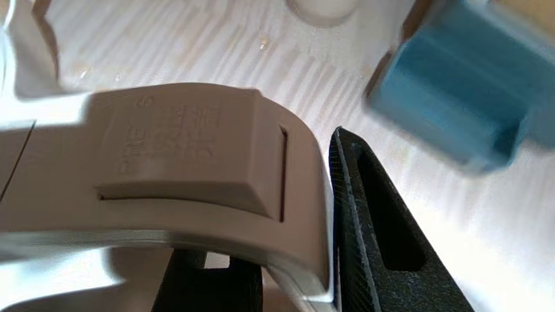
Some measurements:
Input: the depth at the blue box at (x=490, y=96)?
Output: ~33.7cm
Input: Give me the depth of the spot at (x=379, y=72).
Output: ~35.9cm
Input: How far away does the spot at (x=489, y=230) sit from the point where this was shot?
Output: ~34.3cm
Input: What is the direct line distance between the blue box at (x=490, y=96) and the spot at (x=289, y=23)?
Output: ~17.2cm
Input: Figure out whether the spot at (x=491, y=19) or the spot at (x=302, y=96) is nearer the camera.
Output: The spot at (x=491, y=19)
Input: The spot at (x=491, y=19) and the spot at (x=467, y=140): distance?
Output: ~10.5cm
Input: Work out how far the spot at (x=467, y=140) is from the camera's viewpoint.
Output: ~35.5cm
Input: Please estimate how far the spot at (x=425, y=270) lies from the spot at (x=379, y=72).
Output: ~30.1cm
